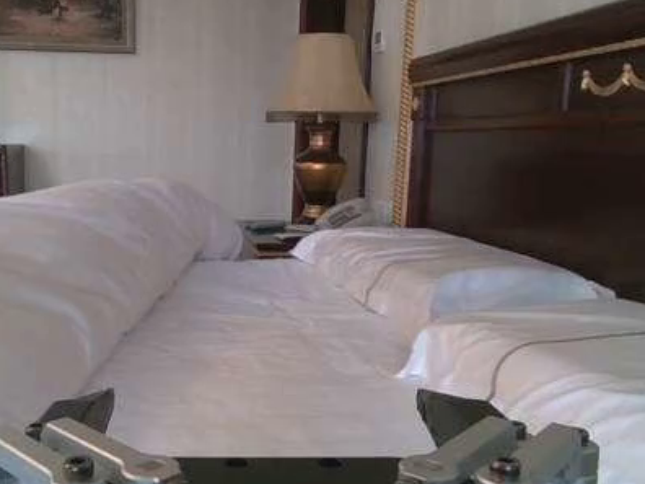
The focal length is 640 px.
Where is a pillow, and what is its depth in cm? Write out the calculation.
Position in the image: (416, 276)
Edges: (334, 284), (596, 284)
Span in the image = 596 - 334 = 262 px
True span ~ 56.2 cm
Distance = focal length * true span / span in the image = 640 * 56.2 / 262 = 137.3 cm
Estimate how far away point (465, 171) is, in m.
1.758
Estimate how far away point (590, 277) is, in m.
1.279
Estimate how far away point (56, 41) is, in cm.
345.9
